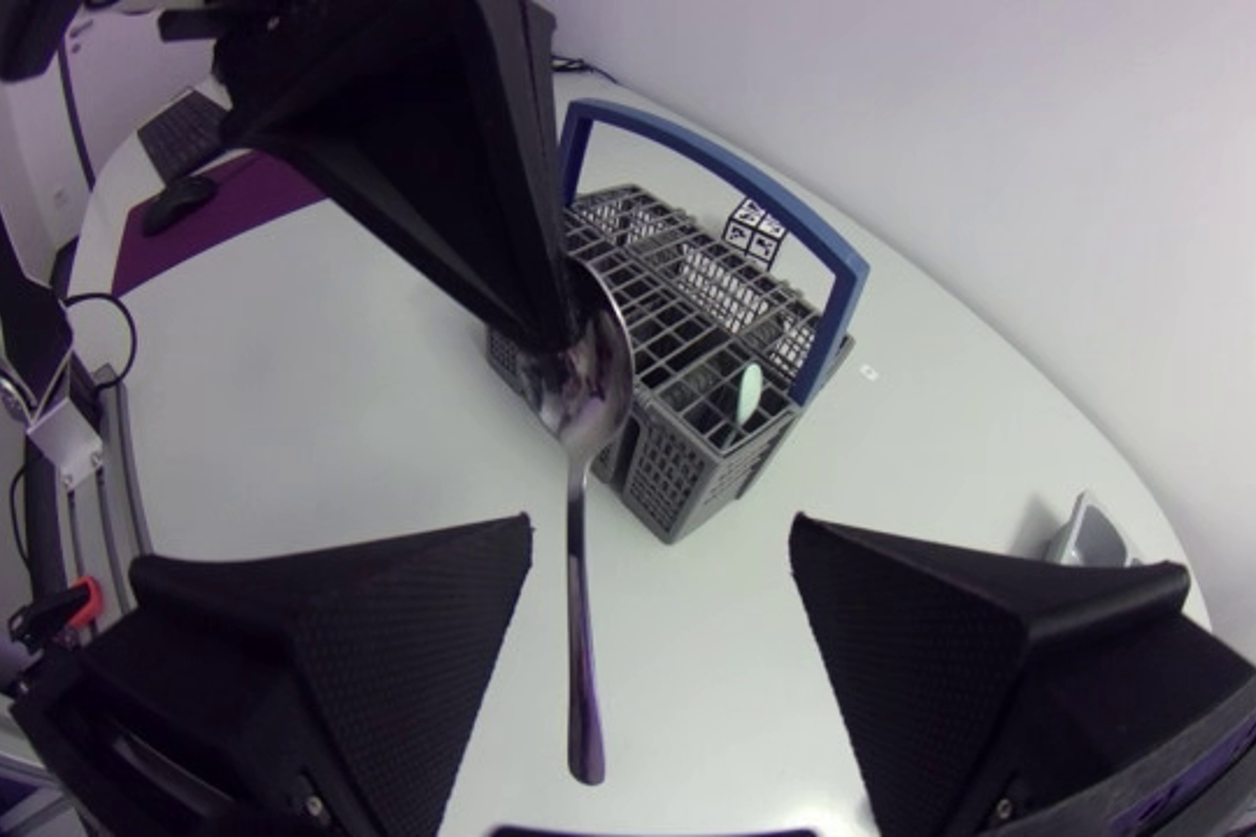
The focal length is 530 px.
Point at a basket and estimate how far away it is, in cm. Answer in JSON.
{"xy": [717, 317], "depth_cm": 31.8}
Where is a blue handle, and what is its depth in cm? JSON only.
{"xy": [591, 112], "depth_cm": 28.4}
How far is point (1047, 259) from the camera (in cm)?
53.5
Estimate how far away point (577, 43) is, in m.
0.910
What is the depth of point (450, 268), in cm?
9.5
